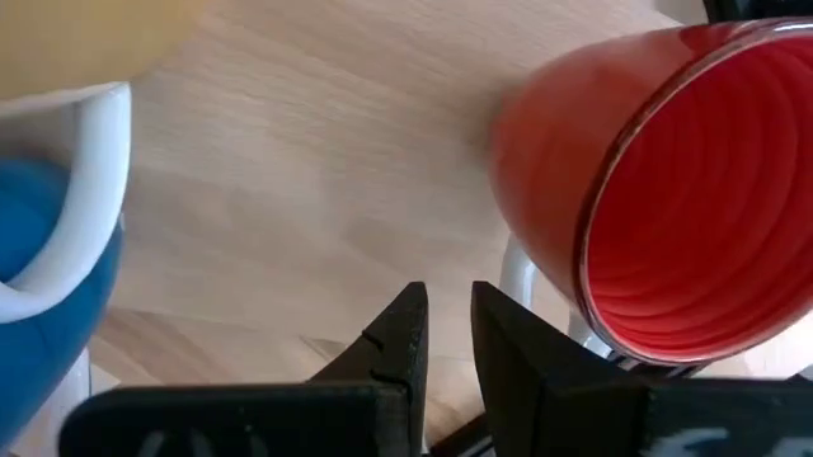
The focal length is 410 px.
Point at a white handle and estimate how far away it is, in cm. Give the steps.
Location: (48, 278)
Edges: (31, 315), (129, 89)
Size in pixels = √((129 − 31)² + (315 − 89)²) = 246 px
Physical size ≈ 8.0 cm
Depth = focal length × physical size ÷ size in pixels = 410 × 8.0 ÷ 246 = 13.3 cm
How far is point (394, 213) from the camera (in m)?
0.195
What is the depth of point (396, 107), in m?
0.177
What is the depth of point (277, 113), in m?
0.169
